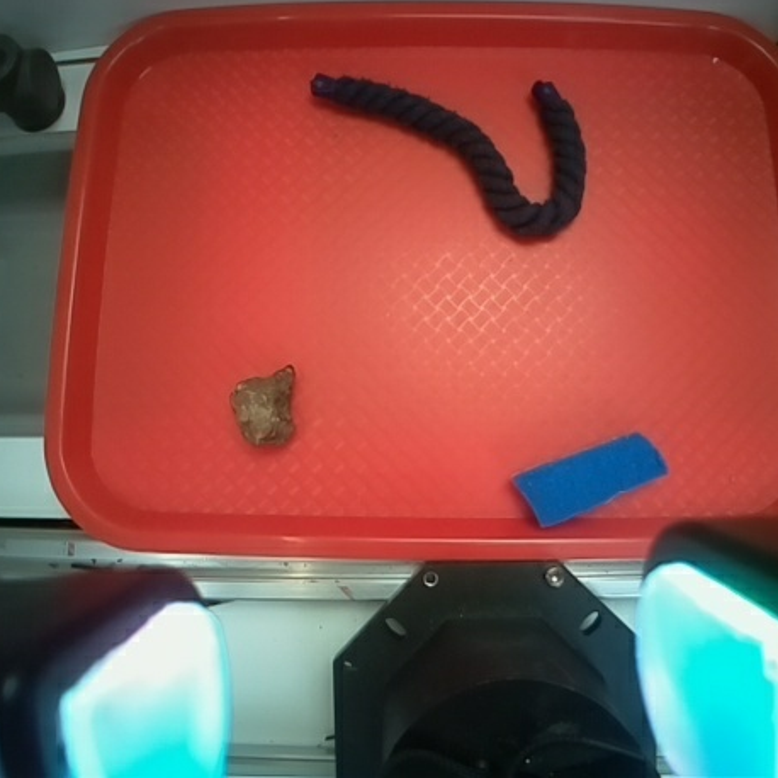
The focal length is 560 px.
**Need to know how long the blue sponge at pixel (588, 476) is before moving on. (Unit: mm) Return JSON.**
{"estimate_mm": 74}

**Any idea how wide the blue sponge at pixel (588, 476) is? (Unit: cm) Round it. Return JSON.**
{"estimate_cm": 3}

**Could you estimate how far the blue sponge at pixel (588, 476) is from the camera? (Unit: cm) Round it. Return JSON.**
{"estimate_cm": 28}

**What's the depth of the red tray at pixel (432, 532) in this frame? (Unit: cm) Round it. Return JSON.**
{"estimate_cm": 27}

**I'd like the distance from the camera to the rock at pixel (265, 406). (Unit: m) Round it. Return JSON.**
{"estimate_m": 0.26}

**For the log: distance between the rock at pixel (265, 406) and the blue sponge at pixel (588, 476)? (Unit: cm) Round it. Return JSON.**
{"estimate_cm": 16}

